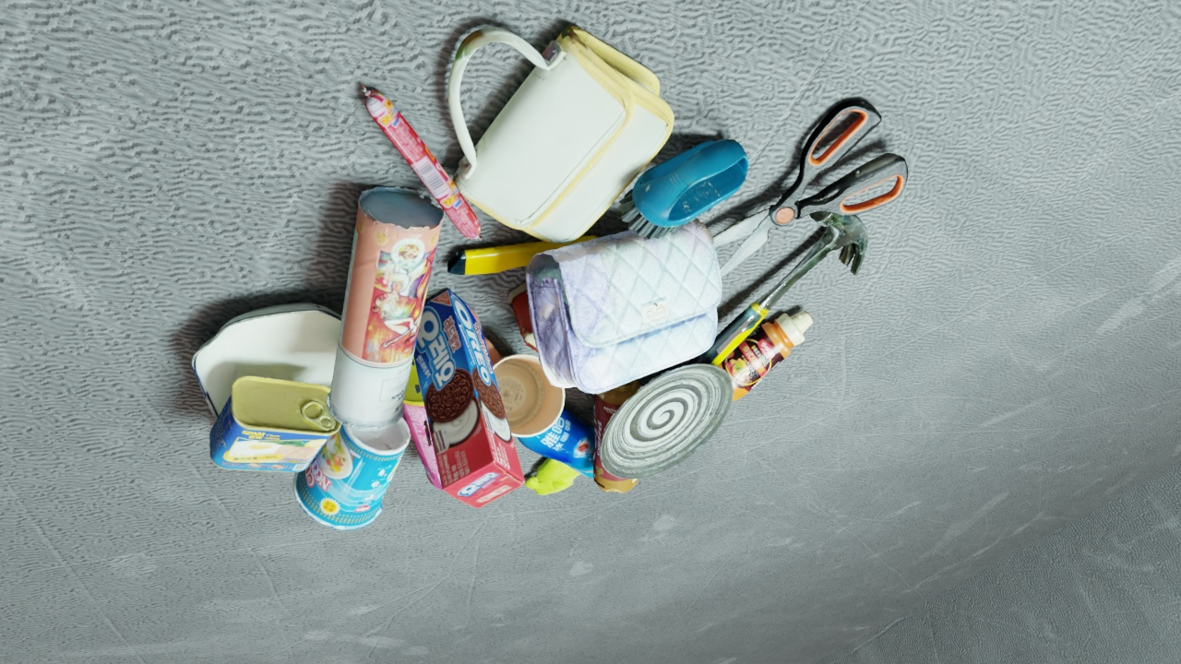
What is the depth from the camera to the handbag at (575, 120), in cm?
66.5
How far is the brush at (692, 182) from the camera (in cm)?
71.9
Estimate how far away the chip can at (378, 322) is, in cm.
73.4
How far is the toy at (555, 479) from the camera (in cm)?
116.5
